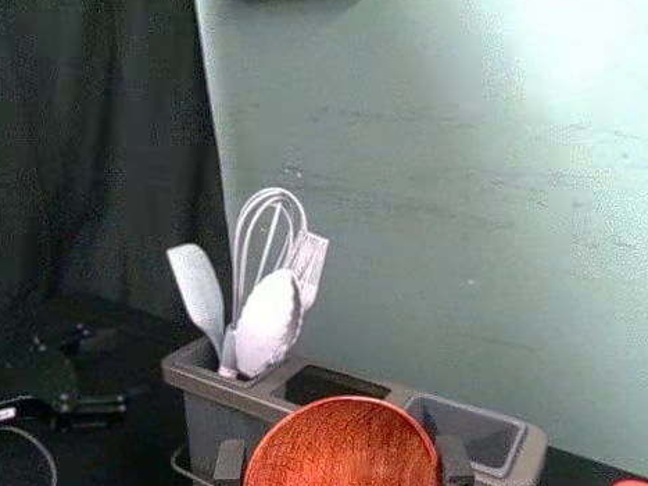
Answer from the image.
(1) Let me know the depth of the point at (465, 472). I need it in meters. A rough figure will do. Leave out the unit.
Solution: 0.15
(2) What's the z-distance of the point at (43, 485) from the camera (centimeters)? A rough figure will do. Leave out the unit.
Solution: 46
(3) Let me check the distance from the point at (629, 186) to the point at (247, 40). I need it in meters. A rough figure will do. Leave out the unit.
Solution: 0.64
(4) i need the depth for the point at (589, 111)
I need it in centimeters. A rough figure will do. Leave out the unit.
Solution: 71
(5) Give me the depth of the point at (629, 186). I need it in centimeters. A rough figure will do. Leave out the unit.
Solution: 71
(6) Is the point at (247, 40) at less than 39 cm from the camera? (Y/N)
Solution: N.
